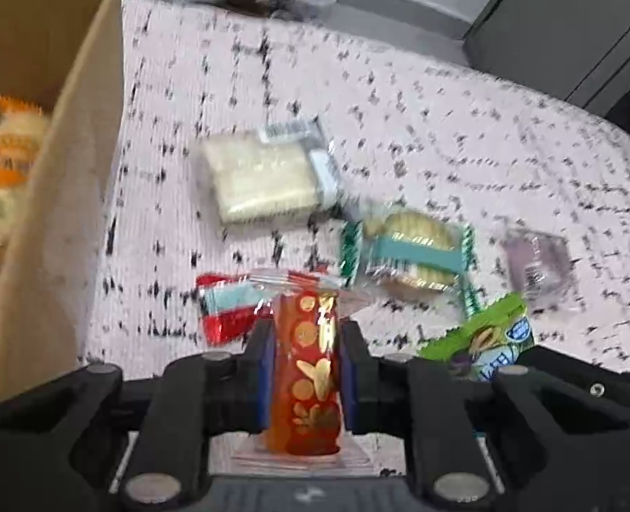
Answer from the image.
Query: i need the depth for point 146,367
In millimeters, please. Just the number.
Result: 206
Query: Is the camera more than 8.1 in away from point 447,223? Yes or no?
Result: Yes
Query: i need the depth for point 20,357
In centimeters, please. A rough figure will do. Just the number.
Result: 12
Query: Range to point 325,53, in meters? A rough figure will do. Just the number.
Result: 0.36
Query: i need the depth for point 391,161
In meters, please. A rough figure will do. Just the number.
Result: 0.32
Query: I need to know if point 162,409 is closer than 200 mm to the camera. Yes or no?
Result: Yes
